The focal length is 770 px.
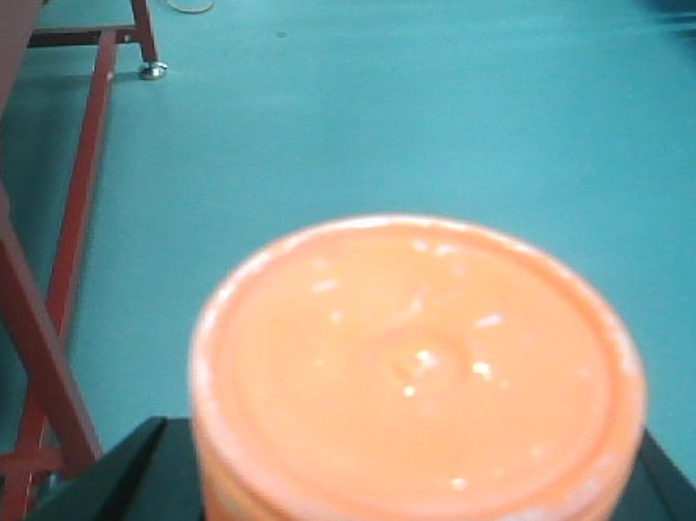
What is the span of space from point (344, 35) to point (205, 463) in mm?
2338

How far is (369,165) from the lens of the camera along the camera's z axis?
6.231 feet

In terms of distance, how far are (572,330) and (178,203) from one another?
177.2 cm

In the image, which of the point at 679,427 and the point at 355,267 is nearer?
the point at 355,267

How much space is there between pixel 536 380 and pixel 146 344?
150.2 centimetres

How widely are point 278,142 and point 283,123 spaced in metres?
0.079

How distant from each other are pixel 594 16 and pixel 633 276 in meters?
1.093

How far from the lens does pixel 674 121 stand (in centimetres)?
201.8

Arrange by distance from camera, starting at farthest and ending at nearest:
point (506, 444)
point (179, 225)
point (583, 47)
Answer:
1. point (583, 47)
2. point (179, 225)
3. point (506, 444)

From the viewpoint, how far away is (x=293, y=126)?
200.8cm

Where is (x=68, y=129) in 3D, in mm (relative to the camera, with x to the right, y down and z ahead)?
(-707, -333, 2002)

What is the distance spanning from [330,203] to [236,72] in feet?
1.984

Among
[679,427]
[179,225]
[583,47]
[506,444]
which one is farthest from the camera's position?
[583,47]

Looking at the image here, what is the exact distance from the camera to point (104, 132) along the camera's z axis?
199.4cm

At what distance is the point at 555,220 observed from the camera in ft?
5.783

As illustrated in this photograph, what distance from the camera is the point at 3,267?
0.894 meters

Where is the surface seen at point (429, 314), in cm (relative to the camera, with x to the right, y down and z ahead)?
(1.0, 0.7, 9.9)

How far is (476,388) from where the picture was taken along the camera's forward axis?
0.296 ft

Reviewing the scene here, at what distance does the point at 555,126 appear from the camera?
6.572 feet

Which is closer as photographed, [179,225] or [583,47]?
[179,225]

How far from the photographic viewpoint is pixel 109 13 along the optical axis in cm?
240.0

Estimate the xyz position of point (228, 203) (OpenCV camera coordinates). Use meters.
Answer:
(-0.277, -0.133, 1.810)

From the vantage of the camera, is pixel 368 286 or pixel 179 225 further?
pixel 179 225
